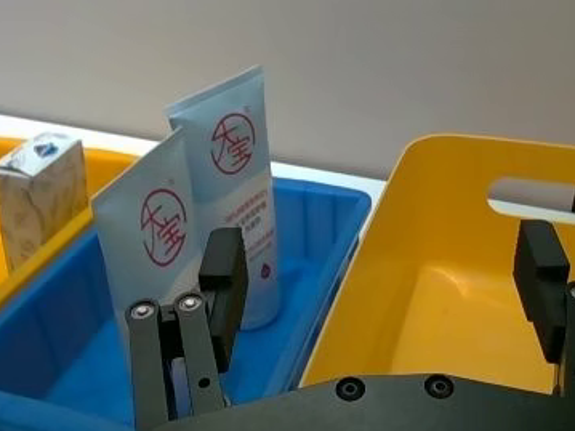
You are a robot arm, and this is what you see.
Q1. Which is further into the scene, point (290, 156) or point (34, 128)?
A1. point (34, 128)

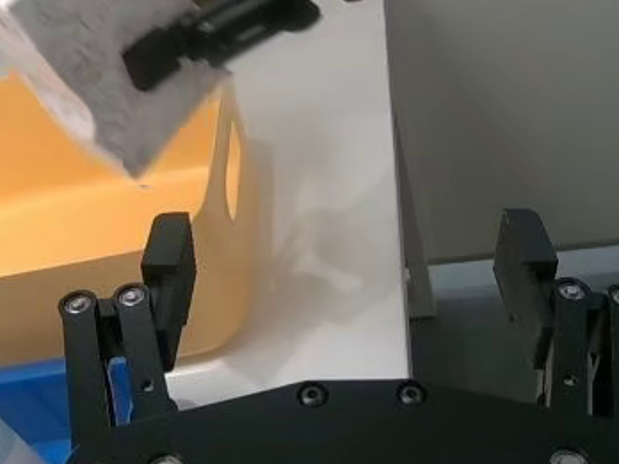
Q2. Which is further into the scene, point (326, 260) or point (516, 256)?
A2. point (326, 260)

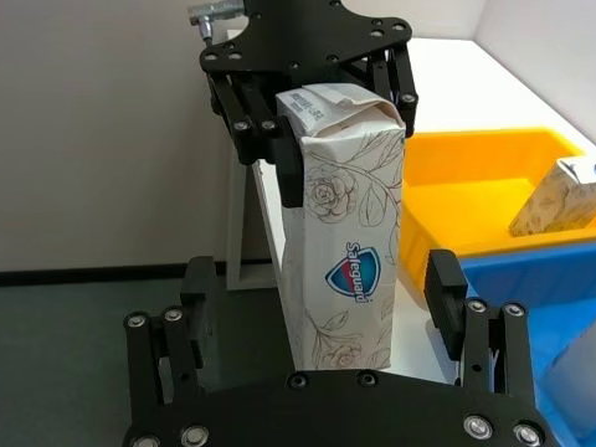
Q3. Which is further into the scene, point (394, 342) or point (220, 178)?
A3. point (220, 178)

